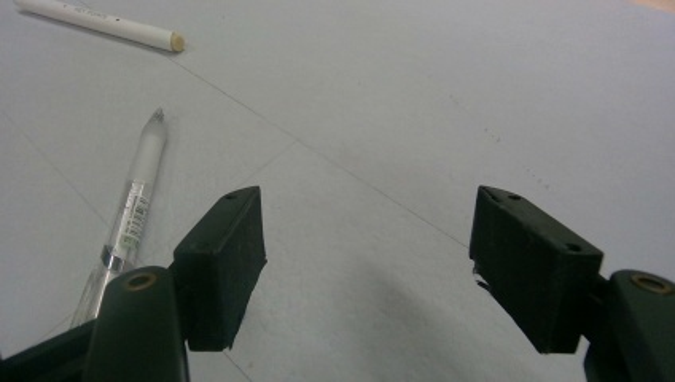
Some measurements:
Estimate the camera's range to pixel (476, 142).
Around 7.4 in
Which one is closer to the lens, pixel (182, 40) or pixel (77, 242), in this image?
Pixel (77, 242)
What's the distance from my viewpoint to pixel (446, 325)?
Around 5.1 in
Work out how far pixel (77, 242) is from pixel (182, 40).
Around 5.9 in
distance camera pixel (542, 341)
Around 2.8 in
How far from the camera would you say pixel (279, 343) is?
Around 4.9 in
